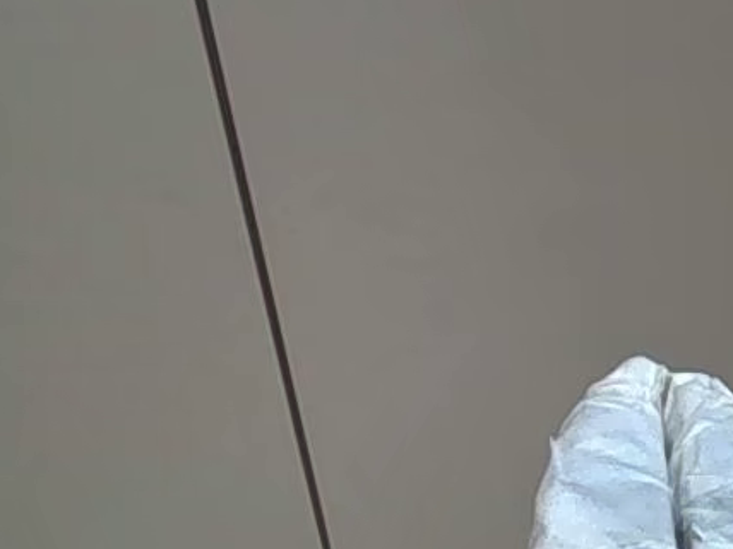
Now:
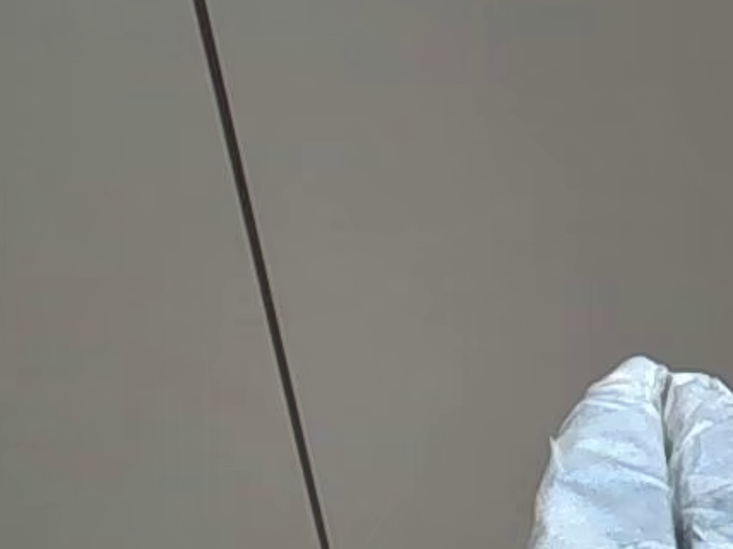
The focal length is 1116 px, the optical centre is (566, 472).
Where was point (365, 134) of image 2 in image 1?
[367, 134]
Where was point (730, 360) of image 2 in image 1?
[728, 349]
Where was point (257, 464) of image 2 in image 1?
[258, 464]
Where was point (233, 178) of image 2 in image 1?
[234, 178]
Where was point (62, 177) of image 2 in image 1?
[63, 177]
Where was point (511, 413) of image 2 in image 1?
[513, 413]
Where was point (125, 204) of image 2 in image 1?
[126, 204]
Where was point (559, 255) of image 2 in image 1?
[561, 256]
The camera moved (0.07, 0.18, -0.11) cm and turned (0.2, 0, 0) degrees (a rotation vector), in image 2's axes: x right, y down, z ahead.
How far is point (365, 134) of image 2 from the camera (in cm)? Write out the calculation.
Same point in image 1: (367, 134)
Lens distortion: small
With the camera's turn undone = (367, 134) rotated by (-0.2, 0, 0) degrees = (367, 138)
Shift in y = 138 − 134 = 4 px, too small to triangulate
Estimated depth ≈ 40.7 cm
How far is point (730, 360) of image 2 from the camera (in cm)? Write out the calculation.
Same point in image 1: (728, 349)
Lens distortion: small
With the camera's turn undone = (728, 349) rotated by (-0.2, 0, 0) degrees = (728, 353)
Shift in y = 353 − 360 = -7 px, too small to triangulate
Estimated depth ≈ 48.2 cm
